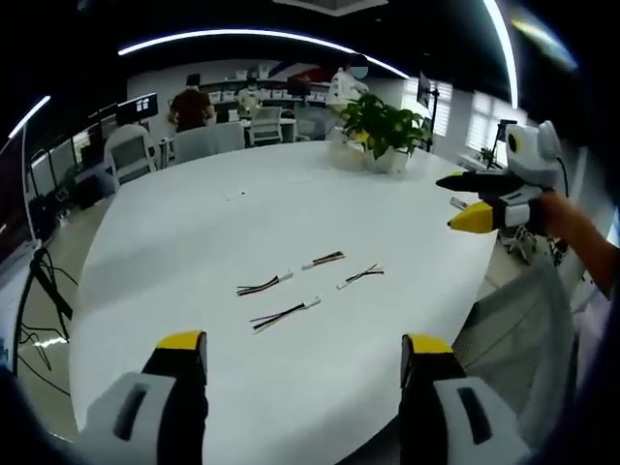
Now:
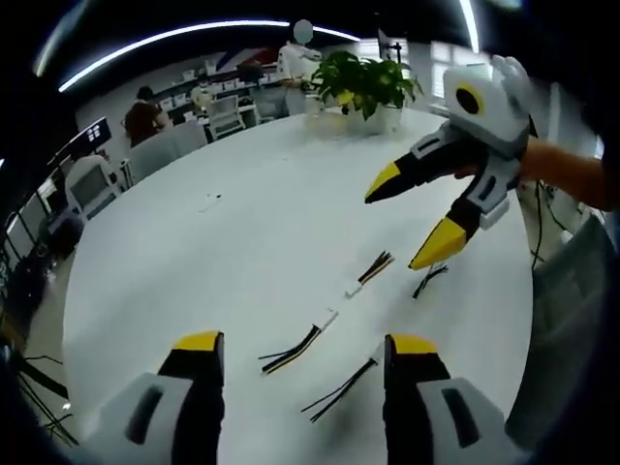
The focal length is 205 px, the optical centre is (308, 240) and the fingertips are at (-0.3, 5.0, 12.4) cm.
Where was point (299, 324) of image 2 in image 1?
[268, 273]
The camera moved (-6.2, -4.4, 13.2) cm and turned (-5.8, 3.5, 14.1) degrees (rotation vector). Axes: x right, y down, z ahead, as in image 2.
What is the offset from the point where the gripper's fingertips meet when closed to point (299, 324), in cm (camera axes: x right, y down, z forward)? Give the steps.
In image 1: (268, 273)
Lens distortion: small
Corrected for the turn = (268, 273) rotated by (5.8, -3.5, -14.1) degrees = (262, 263)
Parallax in y = 263 - 324 = -61 px
Pixels from centre = 263 - 240 = 23 px
Depth = (focal length * move down - pixels from centre * move ahead) / parallax = (205 * (-4.4) - 23 * 13.2) / (-61) = (-902 - 303.6) / (-61) = -1205.6 / (-61) = 19.8 cm
Right of the camera ~ -0.9 cm
Down from the camera ~ 8.6 cm
Offset = (right, down, depth) - fingertips = (-0.9, 8.6, 19.8) - (-0.3, 5.0, 12.4) = (-0.6, 3.6, 7.4) cm
Would the fingertips close on that exact spot? no
